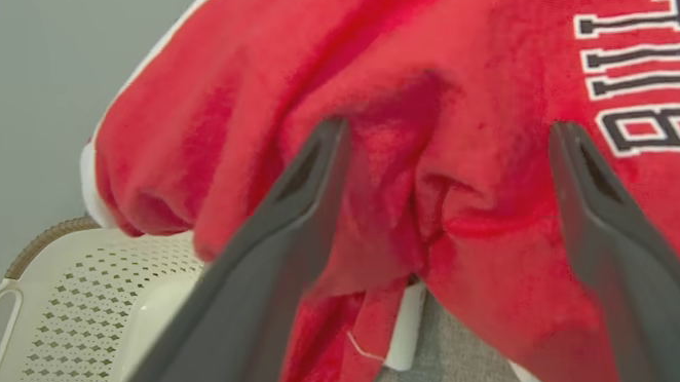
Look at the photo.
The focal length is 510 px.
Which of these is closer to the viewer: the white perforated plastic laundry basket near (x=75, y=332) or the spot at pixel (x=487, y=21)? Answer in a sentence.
The spot at pixel (x=487, y=21) is closest.
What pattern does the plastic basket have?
It has rows of small holes through it.
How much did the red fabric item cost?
I can't tell its price from the photo.
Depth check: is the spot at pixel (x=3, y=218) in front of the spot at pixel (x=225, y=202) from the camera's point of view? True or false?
False
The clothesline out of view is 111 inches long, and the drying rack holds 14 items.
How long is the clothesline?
The clothesline is 111 inches long.
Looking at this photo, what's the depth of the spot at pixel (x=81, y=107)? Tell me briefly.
Looks like 0.601 m.
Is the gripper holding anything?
Its jaws are open over the red fabric, and it doesn't appear to be gripping anything.
